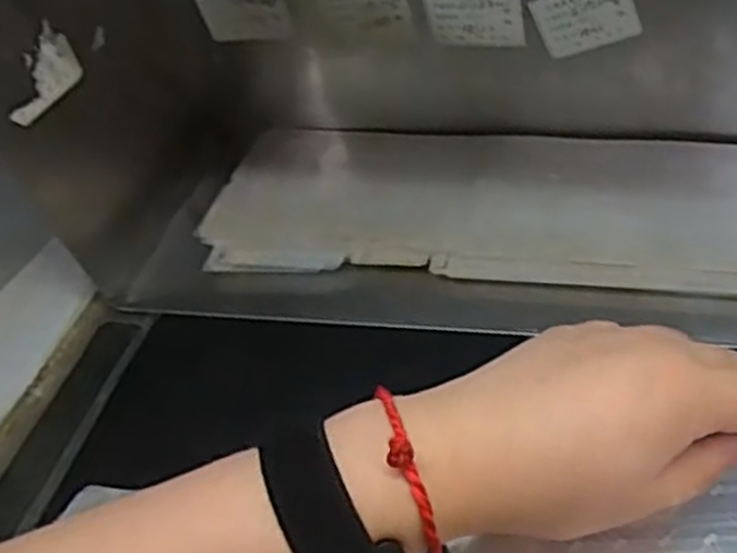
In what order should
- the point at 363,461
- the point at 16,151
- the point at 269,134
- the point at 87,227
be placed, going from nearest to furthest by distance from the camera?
the point at 363,461 < the point at 16,151 < the point at 87,227 < the point at 269,134

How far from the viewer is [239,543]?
9.37 inches

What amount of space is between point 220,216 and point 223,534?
13.31 inches

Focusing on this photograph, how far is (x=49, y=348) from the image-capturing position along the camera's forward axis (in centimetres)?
52.7

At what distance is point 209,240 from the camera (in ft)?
1.78

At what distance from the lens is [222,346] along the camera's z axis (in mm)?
495

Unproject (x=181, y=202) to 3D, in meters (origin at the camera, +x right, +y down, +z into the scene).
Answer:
(-0.121, -0.049, 0.606)

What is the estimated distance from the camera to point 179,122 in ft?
2.05

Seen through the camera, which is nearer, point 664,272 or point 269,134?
point 664,272

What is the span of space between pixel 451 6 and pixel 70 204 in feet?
0.84

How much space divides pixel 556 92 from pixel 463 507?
1.170 ft

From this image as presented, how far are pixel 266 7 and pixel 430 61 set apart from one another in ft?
0.35

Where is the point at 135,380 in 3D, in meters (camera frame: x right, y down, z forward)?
(-0.124, 0.060, 0.484)

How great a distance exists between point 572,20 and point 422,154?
142 mm

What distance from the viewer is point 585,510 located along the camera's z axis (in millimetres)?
253

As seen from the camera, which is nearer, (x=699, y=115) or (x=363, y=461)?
(x=363, y=461)

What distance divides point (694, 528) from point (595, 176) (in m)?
0.28

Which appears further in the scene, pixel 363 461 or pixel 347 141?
pixel 347 141

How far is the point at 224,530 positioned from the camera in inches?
9.50

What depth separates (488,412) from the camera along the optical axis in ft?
0.84

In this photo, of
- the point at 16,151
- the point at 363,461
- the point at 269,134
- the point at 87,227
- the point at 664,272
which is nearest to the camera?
the point at 363,461

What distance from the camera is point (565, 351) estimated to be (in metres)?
0.28

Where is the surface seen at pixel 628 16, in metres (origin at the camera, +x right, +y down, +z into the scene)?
(0.157, -0.157, 0.466)
